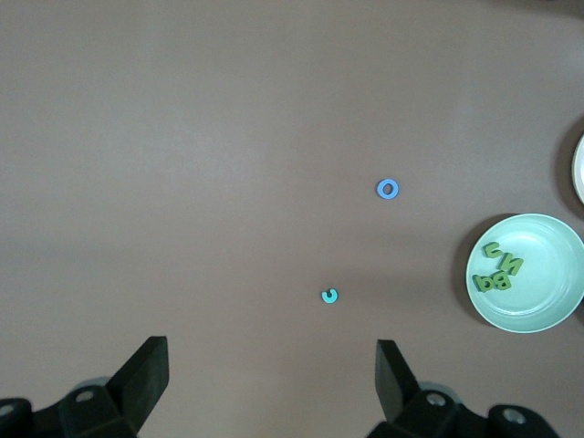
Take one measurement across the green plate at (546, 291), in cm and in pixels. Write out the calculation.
Actual size ~ 19.6 cm
Edges: (525, 214), (525, 332)
Size in the image = 332 - 214 = 118 px
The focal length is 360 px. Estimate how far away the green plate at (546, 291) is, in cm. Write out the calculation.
Distance = focal length * actual size / size in the image = 360 * 19.6 / 118 = 59.8 cm
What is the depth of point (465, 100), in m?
0.571
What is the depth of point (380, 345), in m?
0.139
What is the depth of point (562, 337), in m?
0.605
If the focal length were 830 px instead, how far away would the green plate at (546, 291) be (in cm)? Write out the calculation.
Distance = focal length * actual size / size in the image = 830 * 19.6 / 118 = 137.9 cm
